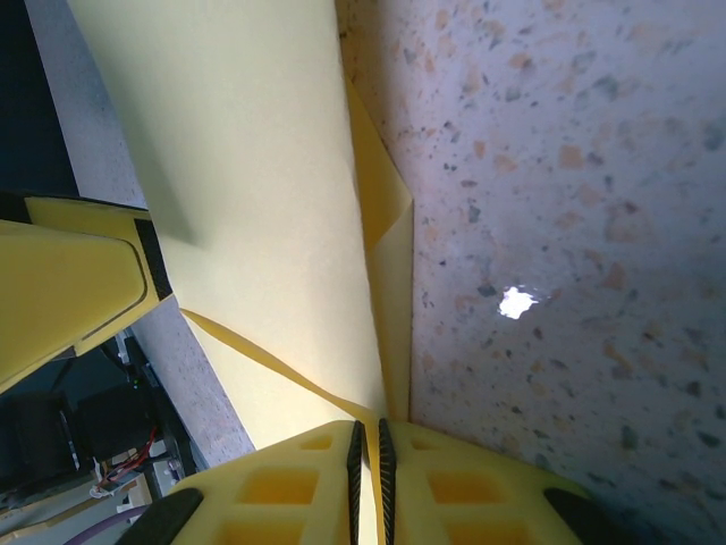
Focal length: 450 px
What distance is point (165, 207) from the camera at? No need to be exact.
It's about 14 cm away.
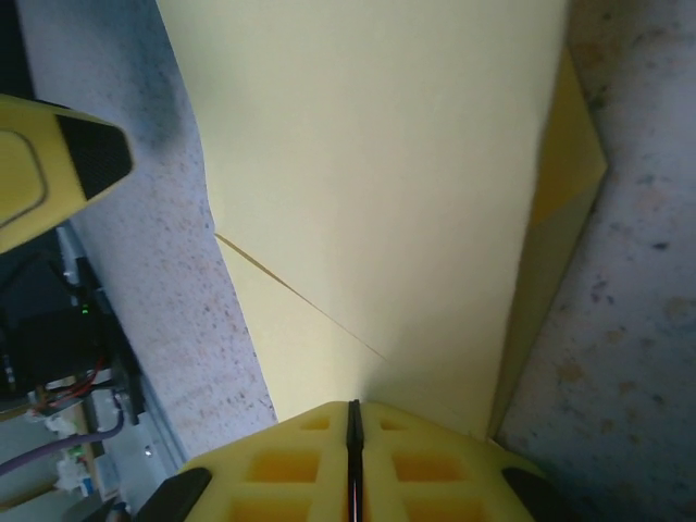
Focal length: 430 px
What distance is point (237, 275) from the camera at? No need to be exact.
It's about 14 cm away.
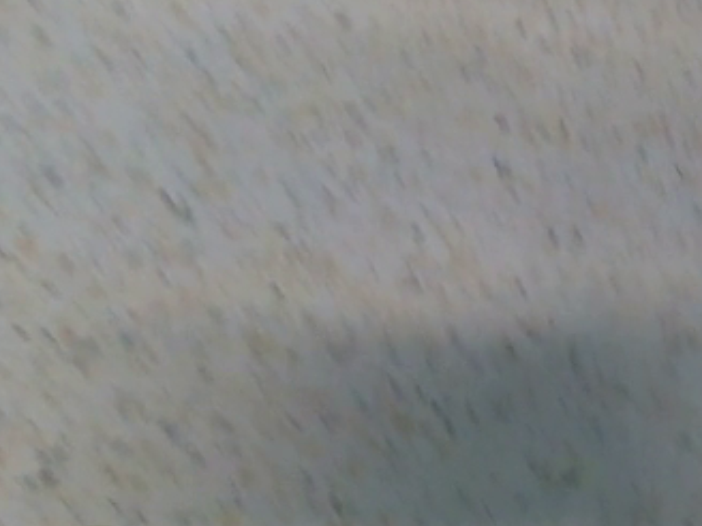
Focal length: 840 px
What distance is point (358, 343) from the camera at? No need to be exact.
It's about 20 cm away.
